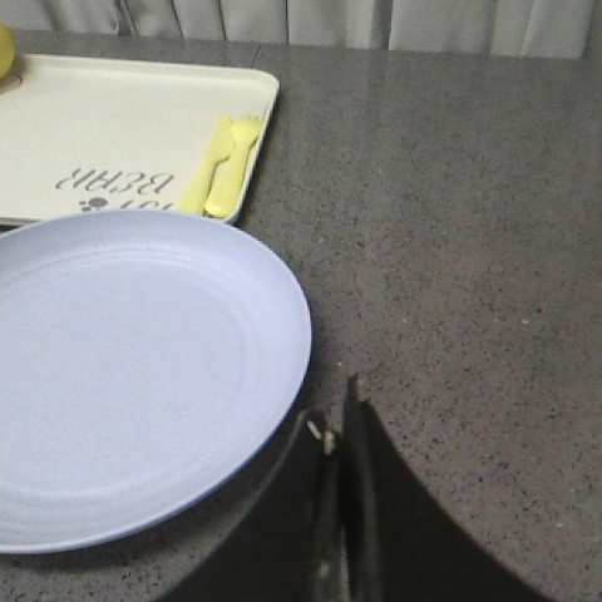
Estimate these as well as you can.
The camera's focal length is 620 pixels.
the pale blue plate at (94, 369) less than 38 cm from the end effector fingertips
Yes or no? Yes
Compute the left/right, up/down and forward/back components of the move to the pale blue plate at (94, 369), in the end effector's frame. Left by 13.3 cm, down by 9.3 cm, forward by 20.7 cm
